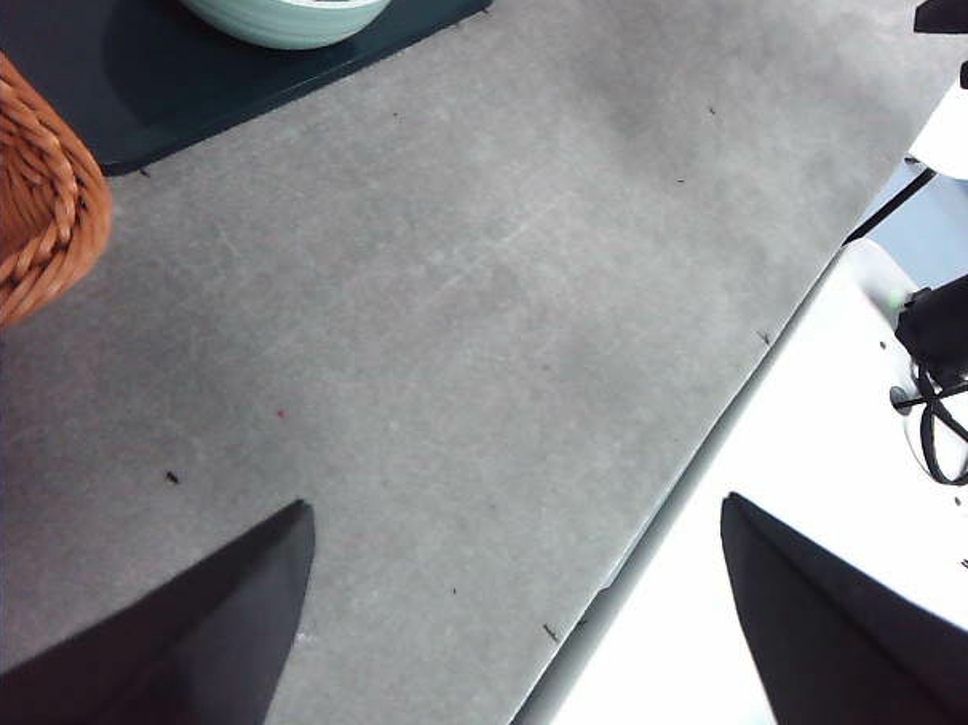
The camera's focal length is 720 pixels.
how far left or right do the fingers have to go to be in line with the bowl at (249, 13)
Use inches. Use a full sentence.
Answer:
The off-center distance of the bowl from the gripper centerline is 4 inches left.
how far left or right do the fingers have to go to be in line with the dark tray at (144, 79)
Use inches. Use a full sentence.
Answer:
The off-center distance of the dark tray from the gripper centerline is 6 inches left.
The bowl: does the gripper go up or down in its camera picture to point straight at it? Use a full sentence.
Answer:
In the wrist camera image, pointing straight at the bowl requires the gripper to move up.
